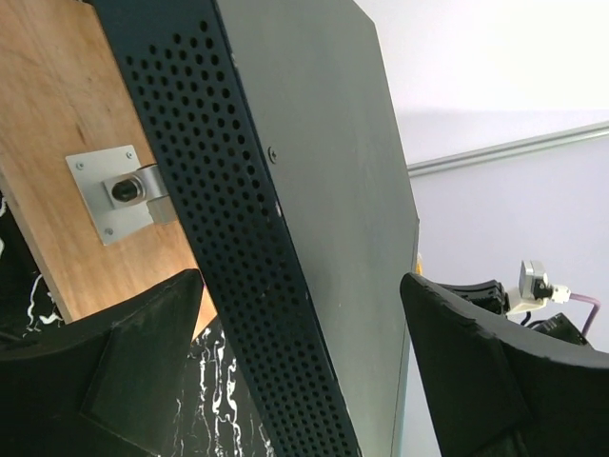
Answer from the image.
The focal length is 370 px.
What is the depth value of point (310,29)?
19.4 cm
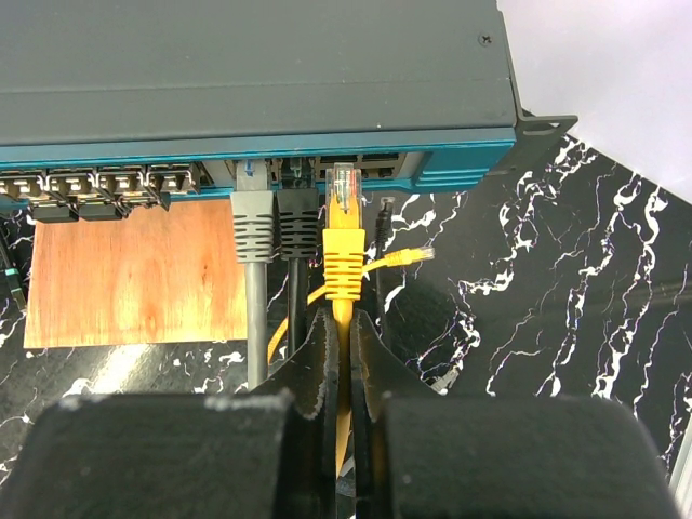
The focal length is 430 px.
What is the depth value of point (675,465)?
3.1 cm
